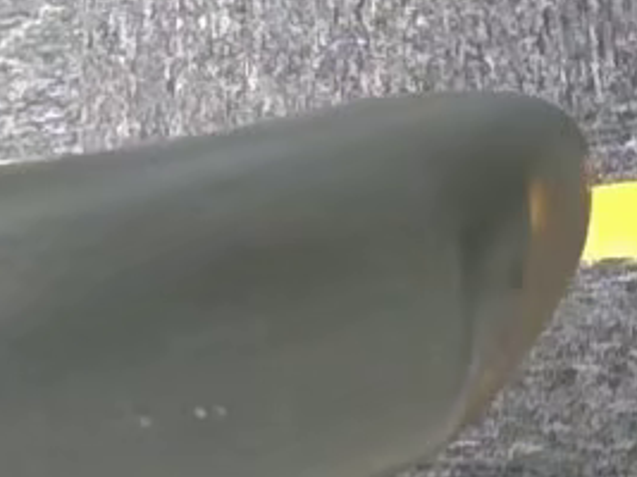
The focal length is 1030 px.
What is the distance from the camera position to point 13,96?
2.238ft

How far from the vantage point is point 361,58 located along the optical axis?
1.865 feet

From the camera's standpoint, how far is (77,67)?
0.66m

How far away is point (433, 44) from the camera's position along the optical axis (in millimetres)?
549

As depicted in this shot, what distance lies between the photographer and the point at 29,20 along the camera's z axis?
682 mm

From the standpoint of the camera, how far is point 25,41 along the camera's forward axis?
0.68 metres
